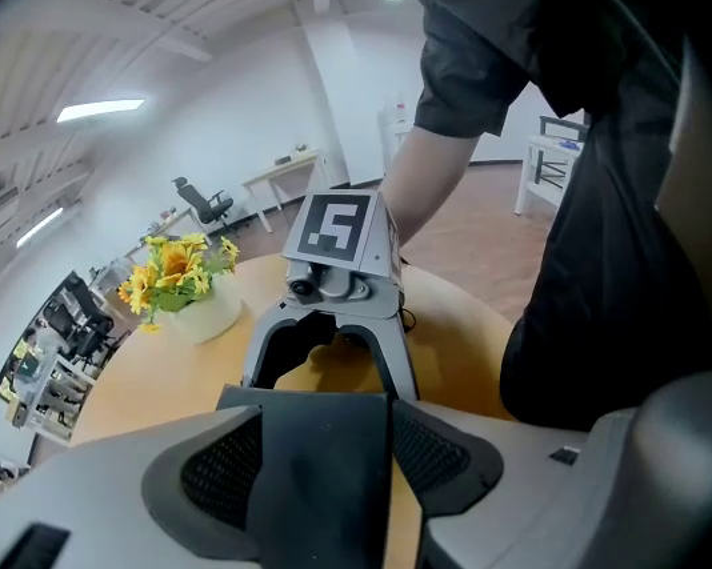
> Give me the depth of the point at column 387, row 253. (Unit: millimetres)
approx. 146 mm
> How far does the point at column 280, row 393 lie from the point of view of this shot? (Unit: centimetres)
approx. 12.2 cm
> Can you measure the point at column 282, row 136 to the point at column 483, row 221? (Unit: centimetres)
approx. 290.2 cm
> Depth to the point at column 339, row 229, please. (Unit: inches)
approx. 5.9 in
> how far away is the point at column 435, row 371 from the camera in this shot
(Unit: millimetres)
approx. 203 mm
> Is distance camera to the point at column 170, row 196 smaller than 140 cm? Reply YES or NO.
NO
